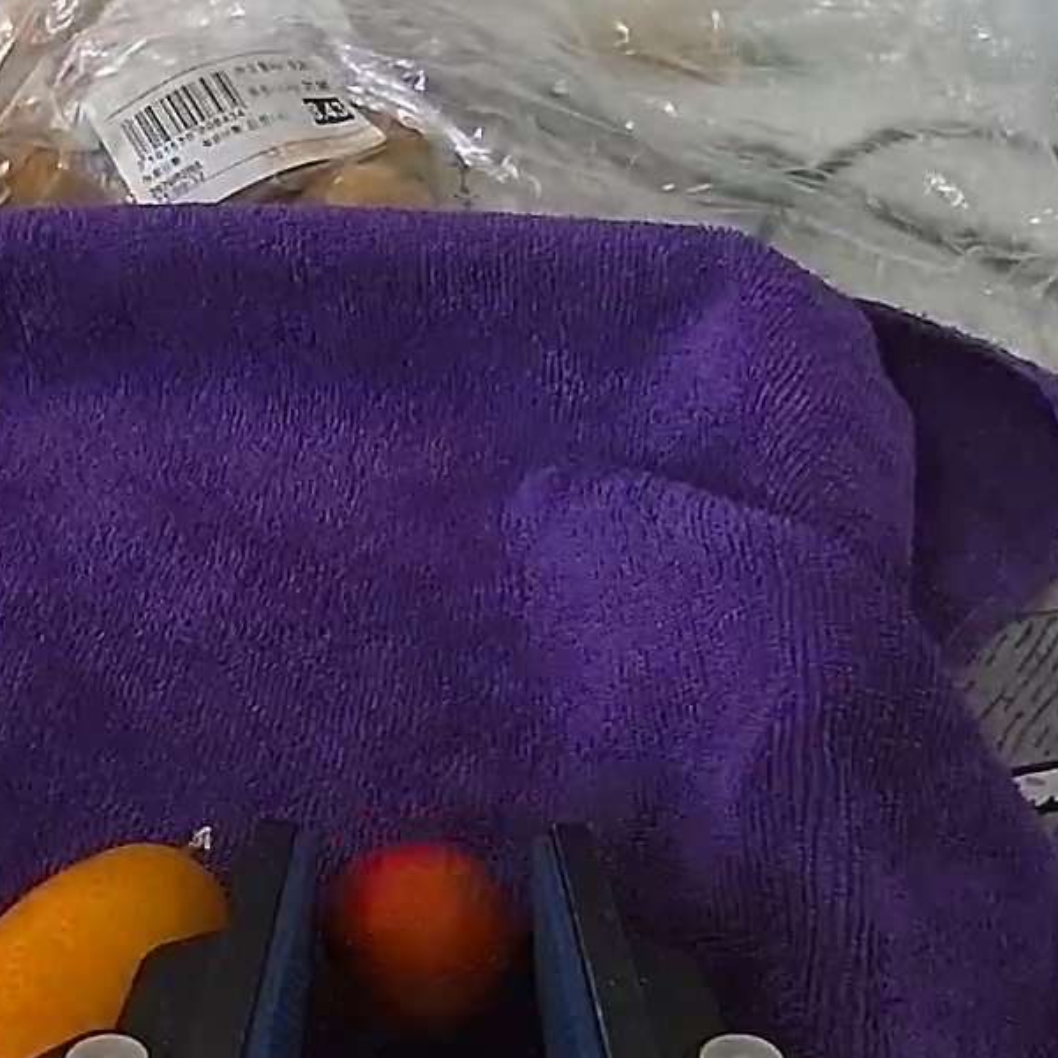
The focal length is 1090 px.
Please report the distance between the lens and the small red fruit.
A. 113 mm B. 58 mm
A

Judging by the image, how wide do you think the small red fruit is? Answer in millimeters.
19 mm

